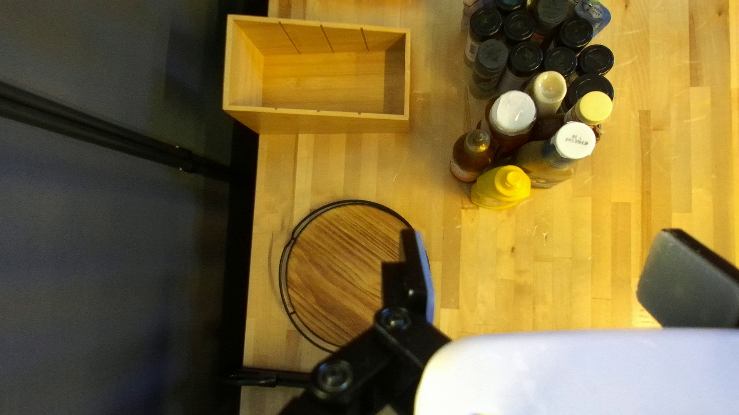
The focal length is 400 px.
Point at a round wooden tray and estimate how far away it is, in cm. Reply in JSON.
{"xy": [345, 239], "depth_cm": 65.4}
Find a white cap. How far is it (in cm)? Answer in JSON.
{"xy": [514, 108], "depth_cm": 51.1}
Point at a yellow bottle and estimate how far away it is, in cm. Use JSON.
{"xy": [501, 188], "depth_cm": 51.7}
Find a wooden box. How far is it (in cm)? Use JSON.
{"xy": [316, 77], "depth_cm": 70.1}
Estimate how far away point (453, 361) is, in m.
0.076
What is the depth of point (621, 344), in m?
0.077
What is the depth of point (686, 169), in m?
0.612
